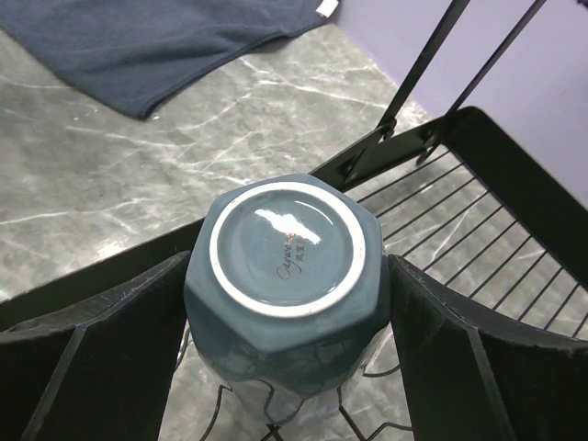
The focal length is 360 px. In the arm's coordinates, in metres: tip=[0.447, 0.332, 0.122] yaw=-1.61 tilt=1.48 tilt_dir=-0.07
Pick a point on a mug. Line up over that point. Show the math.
Mug: at (287, 288)
Where the gripper would land: (288, 263)
Gap right in the picture ≈ -0.008 m
Gap up in the picture ≈ -0.027 m
Picture right, in the arm's axes = (cos(yaw), sin(yaw)) = (cos(-1.61), sin(-1.61)) = (-0.039, -0.999)
Picture up, in the arm's axes = (-sin(yaw), cos(yaw)) = (0.999, -0.039)
Move = gap right × picture right + gap up × picture up = -0.008 × (-0.039, -0.999) + (-0.027) × (0.999, -0.039) = (-0.027, 0.009) m
Target = tip + move = (0.447, 0.332) + (-0.027, 0.009) = (0.420, 0.341) m
Distance to move = √((-0.027)² + 0.009²) = 0.028 m
Lined up before the move (within 0.02 m)? 0.028 ≥ 0.02, so no
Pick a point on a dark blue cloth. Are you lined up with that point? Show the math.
Dark blue cloth: at (130, 52)
Where the gripper would land: (288, 263)
Gap right in the picture ≈ -0.132 m
Gap up in the picture ≈ 0.238 m
Picture right, in the arm's axes = (cos(yaw), sin(yaw)) = (cos(-1.61), sin(-1.61)) = (-0.039, -0.999)
Picture up, in the arm's axes = (-sin(yaw), cos(yaw)) = (0.999, -0.039)
Move = gap right × picture right + gap up × picture up = -0.132 × (-0.039, -0.999) + 0.238 × (0.999, -0.039) = (0.243, 0.123) m
Target = tip + move = (0.447, 0.332) + (0.243, 0.123) = (0.690, 0.455) m
Distance to move = √(0.243² + 0.123²) = 0.272 m
Lined up (within 0.02 m)? 0.272 ≥ 0.02, so no
